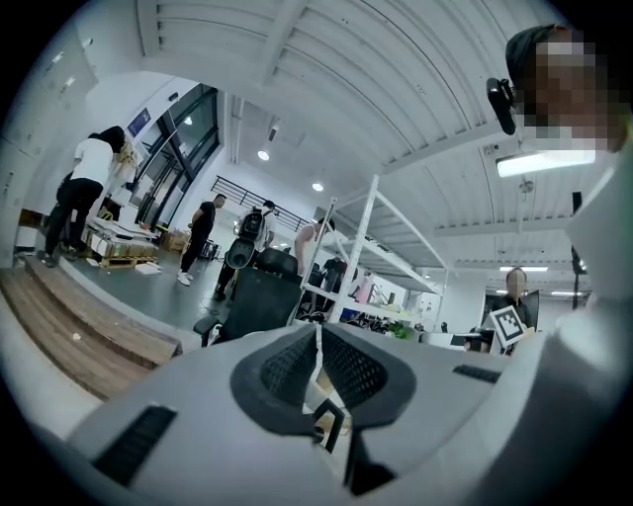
Estimate depth: pixel (221, 204). (in meters) Format: JSON

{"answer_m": 2.39}

In this picture, how far from the camera is pixel (291, 270), in meters? Format: JSON

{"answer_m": 1.17}

Is pixel (206, 166) farther from the camera than pixel (227, 126), or is it the other way around? Format: JSON

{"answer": "pixel (206, 166)"}

Find the distance between pixel (371, 149) and the camera. (in meters) Format: JSON

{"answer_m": 1.66}

Not the pixel distance, the real one: how far is pixel (371, 149) from pixel (330, 281), in meters? Format: JSON

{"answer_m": 1.74}

Checking: how far is pixel (330, 281) from my camera right now, in meters? Format: JSON

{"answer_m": 1.22}

How far does the camera sit from pixel (228, 191), in meters? Format: JSON

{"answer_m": 5.78}

